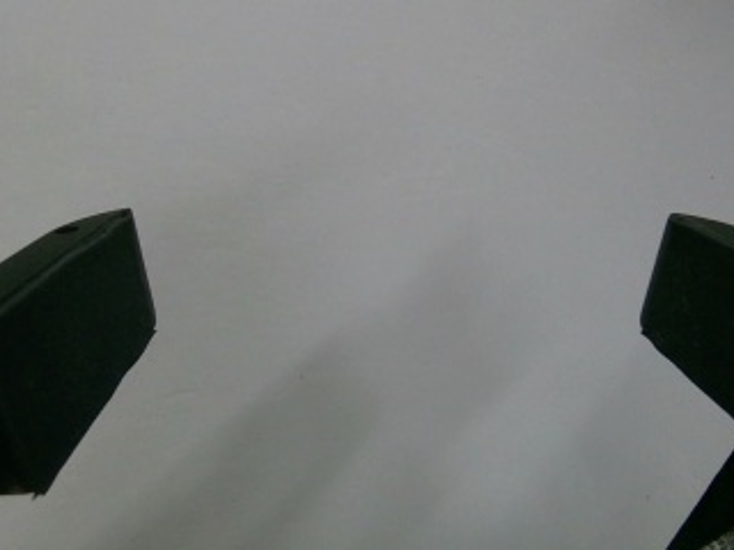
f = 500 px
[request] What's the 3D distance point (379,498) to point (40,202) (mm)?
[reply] 144
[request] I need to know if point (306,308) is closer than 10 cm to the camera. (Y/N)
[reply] N.
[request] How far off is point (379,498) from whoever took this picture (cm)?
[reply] 13.2
